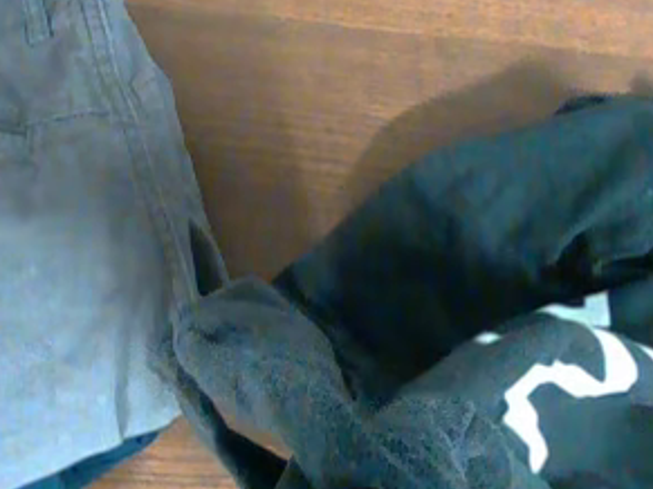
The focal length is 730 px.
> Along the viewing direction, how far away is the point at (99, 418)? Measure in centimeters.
31 cm
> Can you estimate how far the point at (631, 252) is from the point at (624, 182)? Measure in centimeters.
4 cm
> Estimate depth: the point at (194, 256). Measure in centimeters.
34 cm
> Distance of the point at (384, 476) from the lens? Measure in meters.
0.08 m
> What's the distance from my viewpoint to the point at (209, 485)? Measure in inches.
15 in
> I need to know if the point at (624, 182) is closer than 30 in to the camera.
yes
